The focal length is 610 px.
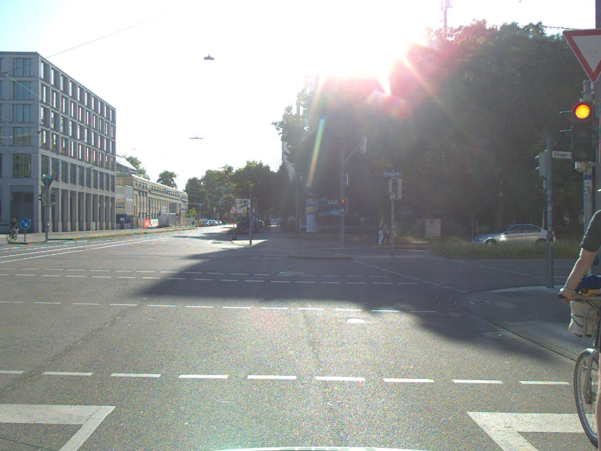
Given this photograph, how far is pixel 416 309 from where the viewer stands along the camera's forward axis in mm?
11644

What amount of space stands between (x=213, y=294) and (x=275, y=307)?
2426mm

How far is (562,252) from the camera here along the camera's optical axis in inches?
977

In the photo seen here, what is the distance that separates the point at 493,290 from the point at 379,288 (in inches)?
106

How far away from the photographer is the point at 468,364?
698 centimetres

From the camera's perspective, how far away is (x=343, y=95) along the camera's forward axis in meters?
49.8

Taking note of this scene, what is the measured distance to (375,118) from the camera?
46957 millimetres

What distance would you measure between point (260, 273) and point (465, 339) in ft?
34.4

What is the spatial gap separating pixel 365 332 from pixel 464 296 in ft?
17.5

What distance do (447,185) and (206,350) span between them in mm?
38389

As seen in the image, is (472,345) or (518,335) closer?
(472,345)

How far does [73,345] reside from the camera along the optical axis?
7.56m

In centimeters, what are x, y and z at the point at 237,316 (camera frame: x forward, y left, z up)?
(1023, 105, -146)

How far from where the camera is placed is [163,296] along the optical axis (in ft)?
41.2

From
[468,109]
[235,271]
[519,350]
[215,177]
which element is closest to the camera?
[519,350]

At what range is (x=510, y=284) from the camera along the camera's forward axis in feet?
53.1

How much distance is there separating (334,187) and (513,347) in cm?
3794

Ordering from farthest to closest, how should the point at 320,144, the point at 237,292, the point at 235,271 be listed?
the point at 320,144
the point at 235,271
the point at 237,292

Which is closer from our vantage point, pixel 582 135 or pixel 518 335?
pixel 582 135

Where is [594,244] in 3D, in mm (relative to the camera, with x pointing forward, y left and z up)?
(3926, -1895, -119)

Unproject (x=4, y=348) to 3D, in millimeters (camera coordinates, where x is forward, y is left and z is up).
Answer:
(7329, 3584, -1418)

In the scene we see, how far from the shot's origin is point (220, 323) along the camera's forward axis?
941cm

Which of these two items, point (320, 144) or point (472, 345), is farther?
point (320, 144)
